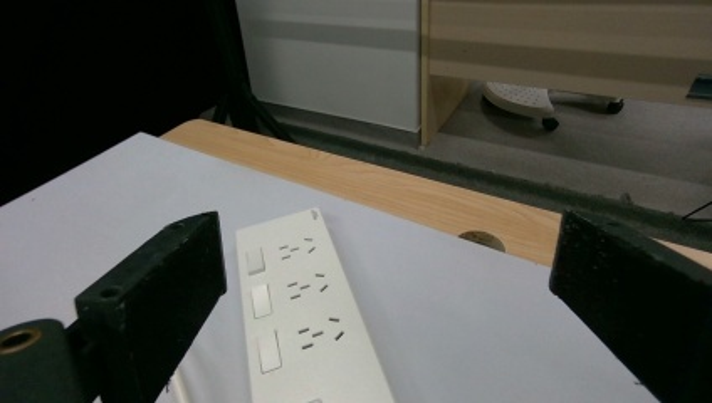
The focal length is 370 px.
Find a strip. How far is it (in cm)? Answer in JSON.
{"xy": [304, 324], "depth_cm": 26.6}
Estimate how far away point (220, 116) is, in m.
1.520
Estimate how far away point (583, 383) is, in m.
0.239
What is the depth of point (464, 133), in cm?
167.0
